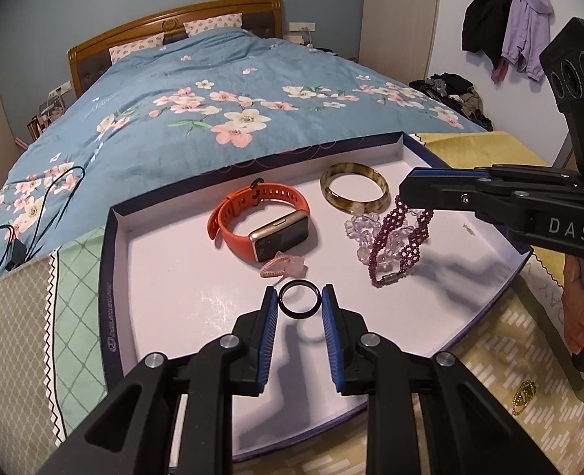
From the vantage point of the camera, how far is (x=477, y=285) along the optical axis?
153 mm

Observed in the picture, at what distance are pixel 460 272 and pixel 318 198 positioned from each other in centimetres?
13.3

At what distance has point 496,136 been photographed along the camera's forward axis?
34.0 cm

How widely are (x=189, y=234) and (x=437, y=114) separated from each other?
0.754 metres

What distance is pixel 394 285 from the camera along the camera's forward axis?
15.7cm

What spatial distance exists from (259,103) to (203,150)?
24.4 cm

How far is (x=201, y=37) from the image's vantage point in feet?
4.007

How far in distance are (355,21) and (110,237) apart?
274.0 cm

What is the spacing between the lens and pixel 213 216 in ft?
0.566

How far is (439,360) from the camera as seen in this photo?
0.063m

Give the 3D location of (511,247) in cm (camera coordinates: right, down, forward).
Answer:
(19.1, 1.1, 15.6)

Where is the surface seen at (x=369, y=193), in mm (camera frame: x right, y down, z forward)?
(70, -39, 216)

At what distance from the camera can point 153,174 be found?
1.112 ft

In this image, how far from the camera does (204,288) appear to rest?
156 mm

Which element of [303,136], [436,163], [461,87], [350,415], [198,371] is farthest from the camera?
[461,87]

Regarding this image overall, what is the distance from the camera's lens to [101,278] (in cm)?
12.3

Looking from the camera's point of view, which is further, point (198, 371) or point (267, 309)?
point (267, 309)

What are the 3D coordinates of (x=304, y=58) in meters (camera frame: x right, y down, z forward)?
(0.056, -0.868, 0.996)

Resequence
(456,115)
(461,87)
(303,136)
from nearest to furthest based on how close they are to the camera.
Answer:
(303,136)
(456,115)
(461,87)

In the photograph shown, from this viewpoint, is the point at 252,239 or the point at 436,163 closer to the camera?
the point at 252,239

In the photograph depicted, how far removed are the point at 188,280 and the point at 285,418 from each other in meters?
0.107

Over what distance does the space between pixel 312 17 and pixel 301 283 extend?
8.115ft

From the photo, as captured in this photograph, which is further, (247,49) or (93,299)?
(247,49)
